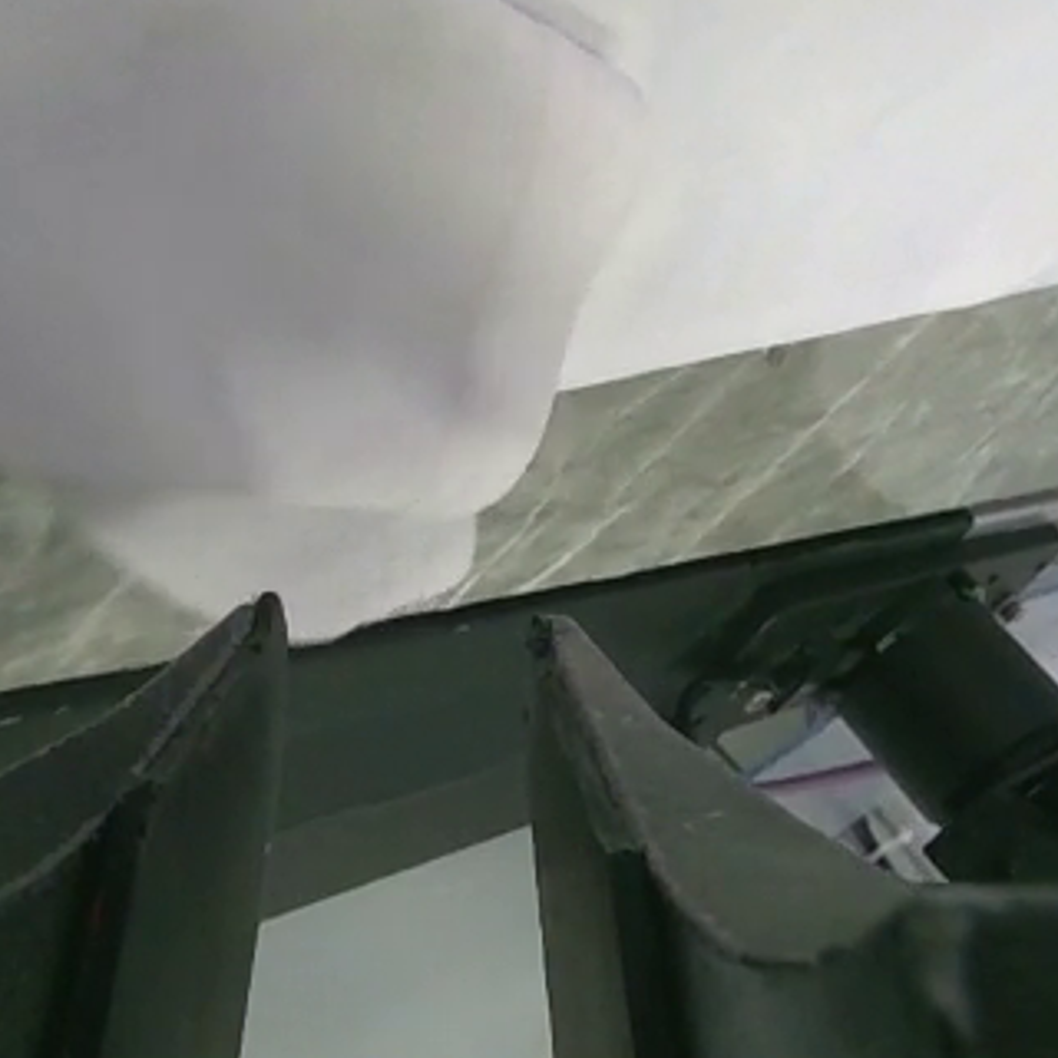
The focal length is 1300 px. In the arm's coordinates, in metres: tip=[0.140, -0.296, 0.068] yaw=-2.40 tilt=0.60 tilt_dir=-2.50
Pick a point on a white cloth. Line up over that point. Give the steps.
White cloth: at (97, 84)
Where the gripper would land: (185, 334)
Error right in the picture: about -0.002 m
Error up in the picture: about 0.042 m
Picture right, in the arm's axes = (cos(yaw), sin(yaw)) = (cos(-2.40), sin(-2.40)) = (-0.737, -0.675)
Picture up, in the arm's axes = (-sin(yaw), cos(yaw)) = (0.675, -0.737)
Move = error right * picture right + error up * picture up = -0.002 * (-0.737, -0.675) + 0.042 * (0.675, -0.737) = (0.030, -0.030) m
Goal = tip + move = (0.140, -0.296) + (0.030, -0.030) = (0.170, -0.326) m
Distance to move = sqrt(0.030^2 + (-0.030)^2) = 0.042 m
Lined up to begin with (within 0.02 m)? 0.042 >= 0.02, so no
